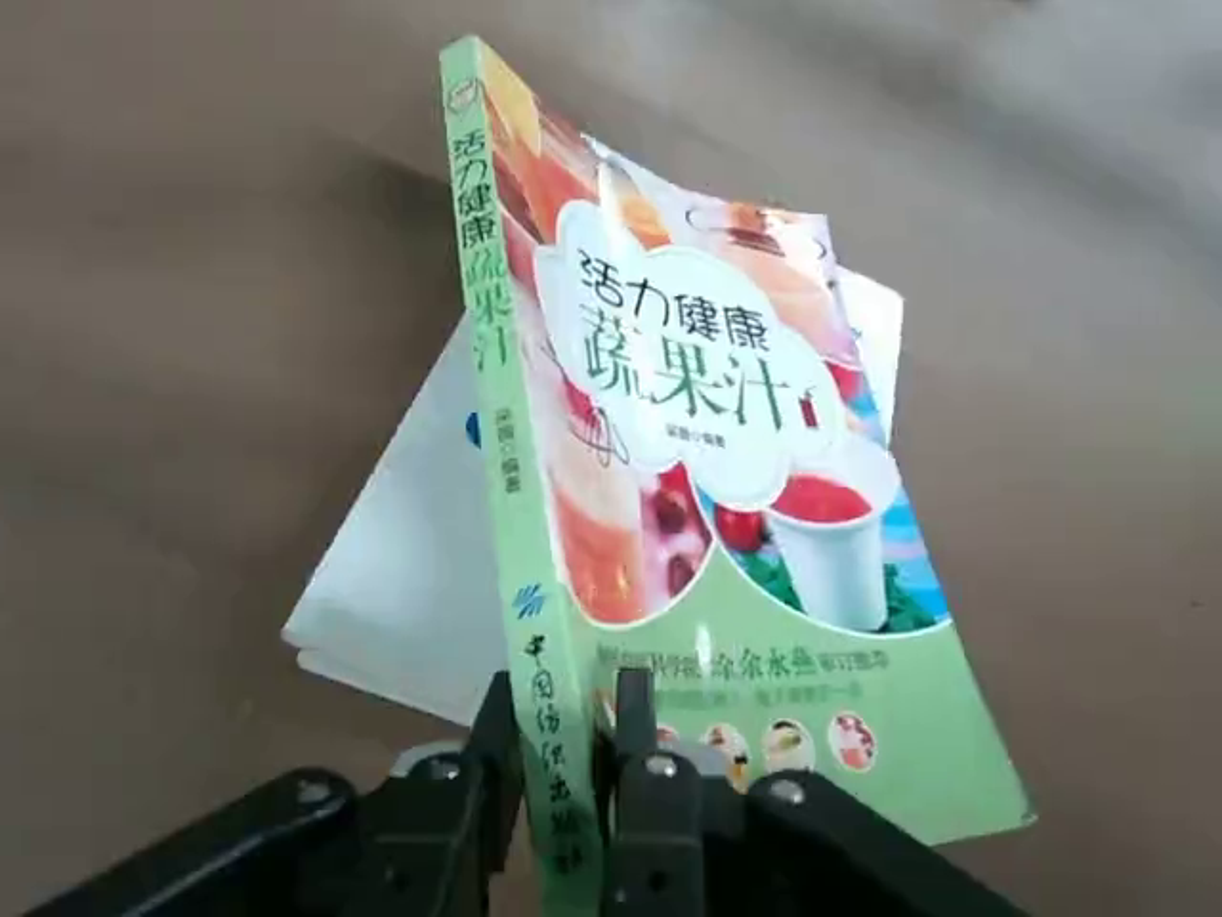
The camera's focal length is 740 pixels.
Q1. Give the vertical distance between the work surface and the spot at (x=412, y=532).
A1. About 42 mm.

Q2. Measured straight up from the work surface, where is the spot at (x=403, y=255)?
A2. About 0 mm.

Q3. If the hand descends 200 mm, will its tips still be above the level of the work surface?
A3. No.

